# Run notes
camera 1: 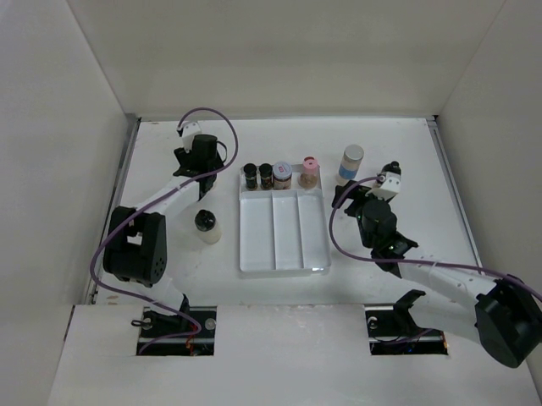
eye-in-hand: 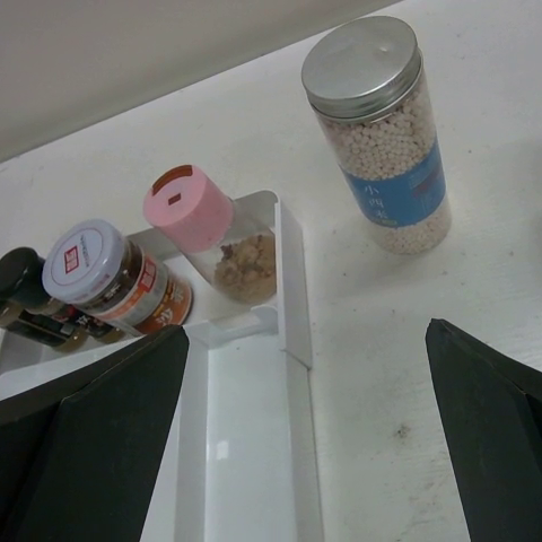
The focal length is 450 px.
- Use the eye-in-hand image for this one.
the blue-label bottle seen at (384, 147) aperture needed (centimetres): 5.5
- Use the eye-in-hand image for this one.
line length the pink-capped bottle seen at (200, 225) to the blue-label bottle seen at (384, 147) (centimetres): 12.1
